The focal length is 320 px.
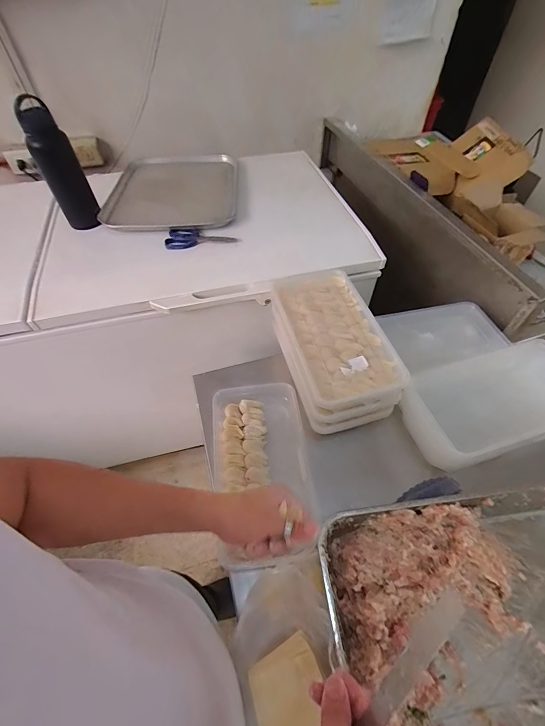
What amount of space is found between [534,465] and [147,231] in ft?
3.525

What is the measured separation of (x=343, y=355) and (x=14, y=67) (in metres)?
0.940

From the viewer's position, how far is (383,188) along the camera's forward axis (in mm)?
1147

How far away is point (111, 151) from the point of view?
1.219 m

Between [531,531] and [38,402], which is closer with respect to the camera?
[531,531]

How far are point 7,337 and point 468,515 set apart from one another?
0.969 meters

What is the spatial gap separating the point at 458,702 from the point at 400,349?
573mm

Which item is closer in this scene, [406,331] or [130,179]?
[406,331]

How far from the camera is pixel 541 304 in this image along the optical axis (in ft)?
2.317

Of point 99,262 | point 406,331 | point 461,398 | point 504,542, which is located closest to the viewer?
point 504,542

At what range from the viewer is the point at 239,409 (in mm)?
686

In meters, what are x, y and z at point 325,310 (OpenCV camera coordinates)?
(0.112, -0.111, 0.680)

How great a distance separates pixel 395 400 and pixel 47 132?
0.917 meters

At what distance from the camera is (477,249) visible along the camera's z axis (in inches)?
33.33

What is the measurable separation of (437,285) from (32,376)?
1207 mm

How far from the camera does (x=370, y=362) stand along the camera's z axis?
0.590m

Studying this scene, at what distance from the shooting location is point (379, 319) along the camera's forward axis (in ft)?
2.557

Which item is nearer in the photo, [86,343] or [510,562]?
[510,562]

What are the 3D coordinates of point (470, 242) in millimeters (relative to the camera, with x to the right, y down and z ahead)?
(528, -323, 866)

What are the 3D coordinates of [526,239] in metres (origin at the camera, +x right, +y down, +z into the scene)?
(0.717, -0.348, 0.914)

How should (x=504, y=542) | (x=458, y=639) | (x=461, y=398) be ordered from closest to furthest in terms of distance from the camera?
1. (x=458, y=639)
2. (x=504, y=542)
3. (x=461, y=398)

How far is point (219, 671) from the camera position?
341 millimetres

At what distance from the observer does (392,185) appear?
3.632 ft
